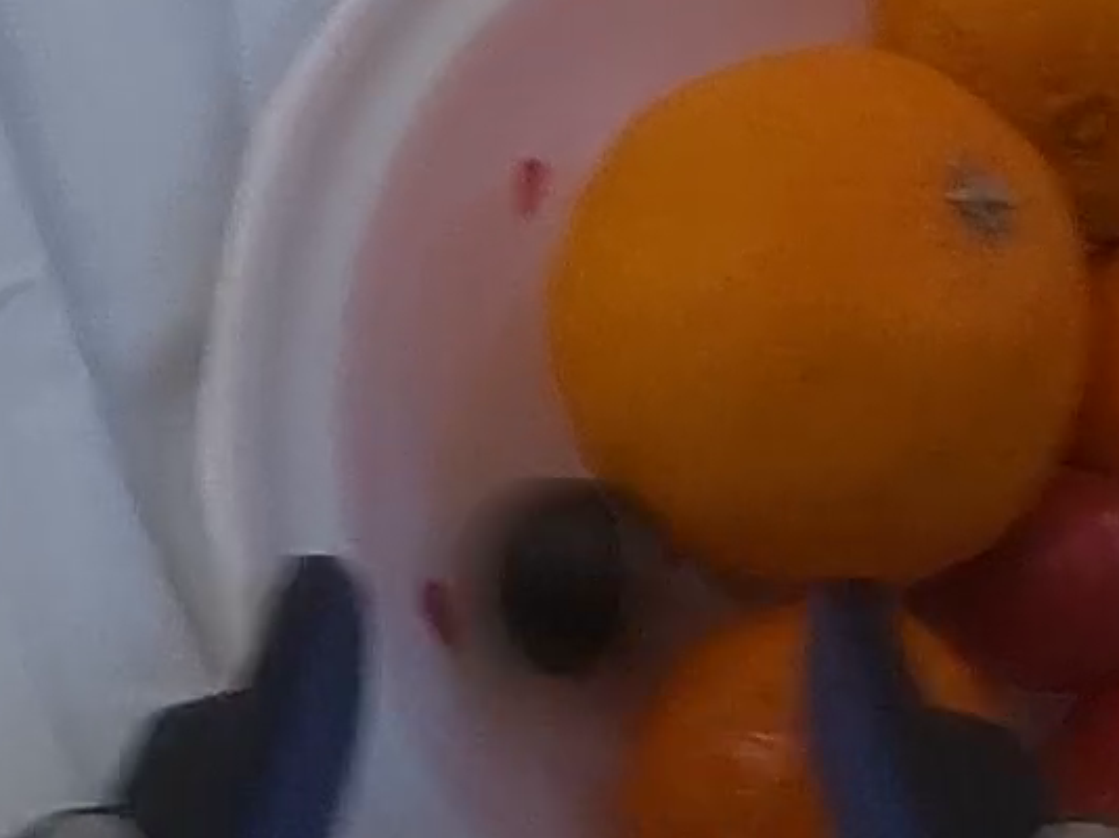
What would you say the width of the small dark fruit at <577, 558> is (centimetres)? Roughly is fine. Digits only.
2
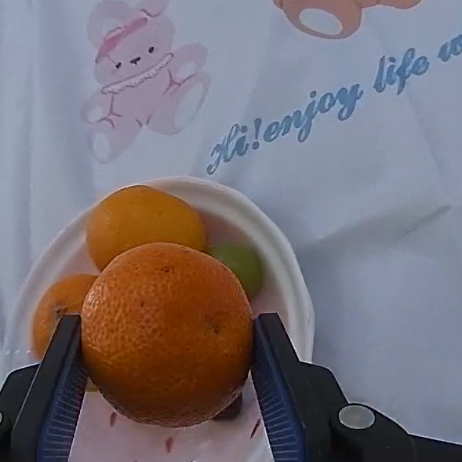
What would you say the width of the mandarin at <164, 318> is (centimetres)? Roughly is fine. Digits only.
4
